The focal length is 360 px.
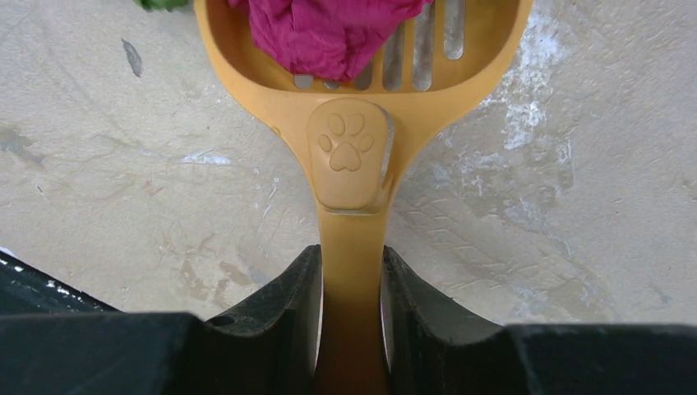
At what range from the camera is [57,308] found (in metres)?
0.206

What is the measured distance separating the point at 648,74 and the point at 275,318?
16.8cm

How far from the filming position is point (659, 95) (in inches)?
5.68

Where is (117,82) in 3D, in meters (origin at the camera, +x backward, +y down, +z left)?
(-0.154, -0.052, 0.104)

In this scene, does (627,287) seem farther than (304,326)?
Yes

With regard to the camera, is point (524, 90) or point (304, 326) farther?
point (524, 90)

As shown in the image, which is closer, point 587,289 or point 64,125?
point 64,125

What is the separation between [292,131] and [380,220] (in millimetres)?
38

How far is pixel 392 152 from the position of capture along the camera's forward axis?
106mm

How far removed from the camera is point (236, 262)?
0.191 meters

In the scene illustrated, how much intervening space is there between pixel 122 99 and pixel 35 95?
1.58 inches

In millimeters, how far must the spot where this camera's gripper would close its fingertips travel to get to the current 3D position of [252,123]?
76

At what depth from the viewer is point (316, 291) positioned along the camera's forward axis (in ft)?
0.349

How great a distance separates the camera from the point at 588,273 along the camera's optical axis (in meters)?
0.181

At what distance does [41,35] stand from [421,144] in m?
0.165

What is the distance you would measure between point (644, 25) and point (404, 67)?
0.094m

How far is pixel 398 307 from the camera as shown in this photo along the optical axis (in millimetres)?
82

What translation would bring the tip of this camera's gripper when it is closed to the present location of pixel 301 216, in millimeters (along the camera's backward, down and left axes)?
(-29, -19, 25)

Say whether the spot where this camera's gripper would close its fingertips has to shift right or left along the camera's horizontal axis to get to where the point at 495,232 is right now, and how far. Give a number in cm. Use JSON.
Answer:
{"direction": "right", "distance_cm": 7.1}

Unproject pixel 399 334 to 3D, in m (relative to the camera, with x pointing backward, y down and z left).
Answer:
(-0.078, 0.029, -0.010)

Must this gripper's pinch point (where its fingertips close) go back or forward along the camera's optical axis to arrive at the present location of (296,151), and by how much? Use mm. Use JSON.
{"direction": "back", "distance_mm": 40}

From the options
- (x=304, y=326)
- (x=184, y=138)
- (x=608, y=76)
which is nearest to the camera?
(x=304, y=326)

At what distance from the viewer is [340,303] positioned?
113mm

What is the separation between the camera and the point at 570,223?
17.0cm

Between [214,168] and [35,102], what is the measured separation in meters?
0.084

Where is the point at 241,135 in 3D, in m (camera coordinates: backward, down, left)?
(-0.161, -0.030, 0.052)

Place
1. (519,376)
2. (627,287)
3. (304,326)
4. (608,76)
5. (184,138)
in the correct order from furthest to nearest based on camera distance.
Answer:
1. (627,287)
2. (184,138)
3. (608,76)
4. (304,326)
5. (519,376)
